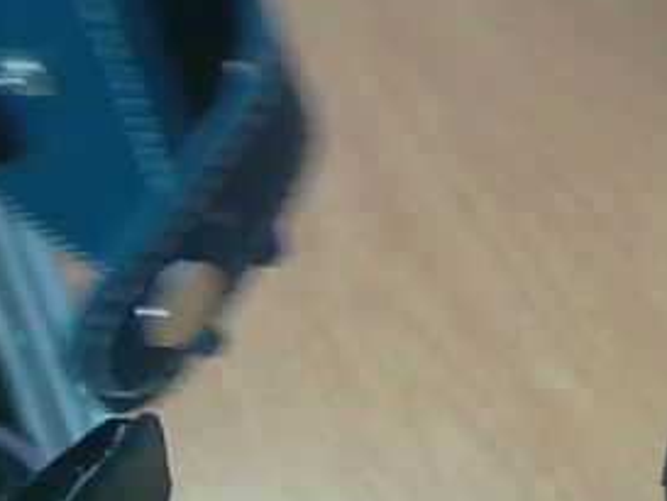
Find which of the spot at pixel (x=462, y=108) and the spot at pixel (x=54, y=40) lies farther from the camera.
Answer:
The spot at pixel (x=462, y=108), I'd say.
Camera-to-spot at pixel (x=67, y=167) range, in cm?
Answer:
Its depth is about 14.4 cm.
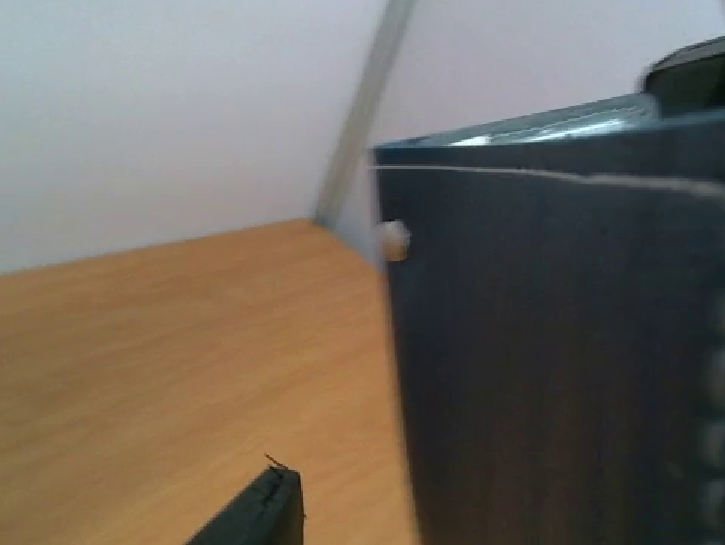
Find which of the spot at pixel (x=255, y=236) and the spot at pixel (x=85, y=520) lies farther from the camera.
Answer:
The spot at pixel (x=255, y=236), I'd say.
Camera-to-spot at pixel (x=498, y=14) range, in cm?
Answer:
Its depth is about 76.0 cm.
